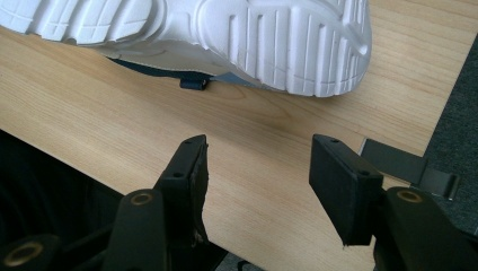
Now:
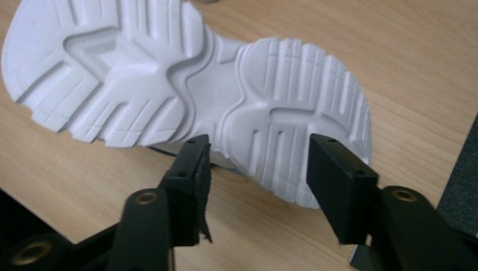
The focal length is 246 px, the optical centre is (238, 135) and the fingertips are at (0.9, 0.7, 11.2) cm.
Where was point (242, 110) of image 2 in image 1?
out of view
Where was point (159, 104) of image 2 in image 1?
out of view
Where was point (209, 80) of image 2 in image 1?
out of view
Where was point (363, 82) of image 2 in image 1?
out of view
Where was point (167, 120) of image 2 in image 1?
[135, 10]
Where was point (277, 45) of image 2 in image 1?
out of view
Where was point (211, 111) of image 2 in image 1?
[182, 2]
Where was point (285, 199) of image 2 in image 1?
[274, 86]
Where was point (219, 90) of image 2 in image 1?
out of view
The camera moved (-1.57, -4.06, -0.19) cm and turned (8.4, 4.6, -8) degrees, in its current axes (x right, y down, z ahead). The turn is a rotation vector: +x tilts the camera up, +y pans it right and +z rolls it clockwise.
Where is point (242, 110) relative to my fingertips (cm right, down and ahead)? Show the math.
Match in image 1: out of view, so can't triangulate
Estimated depth ≈ 13.7 cm
Right of the camera = (x - centre x) · depth / focal length = (242 - 238) · 13.7 / 246 = 0.2 cm
Down from the camera = (y - centre y) · depth / focal length = (110 - 135) · 13.7 / 246 = -1.4 cm
Offset = (right, down, depth) - fingertips = (0.2, -1.4, 13.7) - (0.9, 0.7, 11.2) = (-0.7, -2.1, 2.5) cm
Between the fingers? no
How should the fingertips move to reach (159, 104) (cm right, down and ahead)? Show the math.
Match in image 1: out of view, so can't triangulate
Estimated depth ≈ 11.9 cm
Right of the camera = (x - centre x) · depth / focal length = (159 - 238) · 11.9 / 246 = -3.8 cm
Down from the camera = (y - centre y) · depth / focal length = (104 - 135) · 11.9 / 246 = -1.5 cm
Offset = (right, down, depth) - fingertips = (-3.8, -1.5, 11.9) - (0.9, 0.7, 11.2) = (-4.7, -2.2, 0.7) cm
Between the fingers? no
